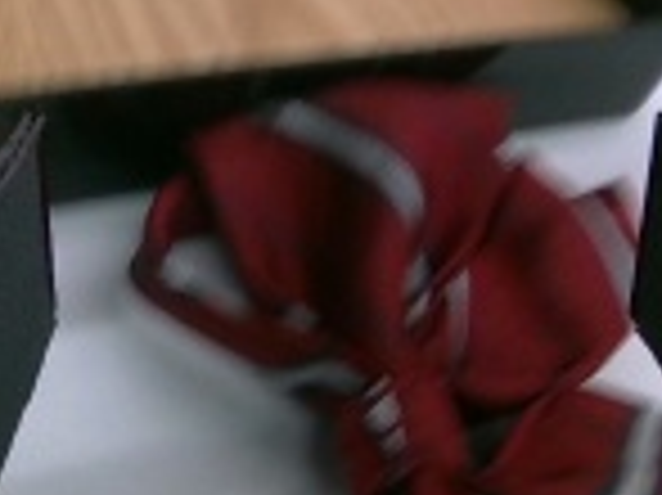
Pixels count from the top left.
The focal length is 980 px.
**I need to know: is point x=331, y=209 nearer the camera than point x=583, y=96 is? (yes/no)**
Yes

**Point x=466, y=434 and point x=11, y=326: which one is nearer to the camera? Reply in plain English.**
Pretty sure it's point x=11, y=326.

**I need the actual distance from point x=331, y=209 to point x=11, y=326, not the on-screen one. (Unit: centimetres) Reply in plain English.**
Best guess: 8.4 centimetres.

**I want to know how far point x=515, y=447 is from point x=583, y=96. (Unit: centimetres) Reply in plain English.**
10.4 centimetres or so.

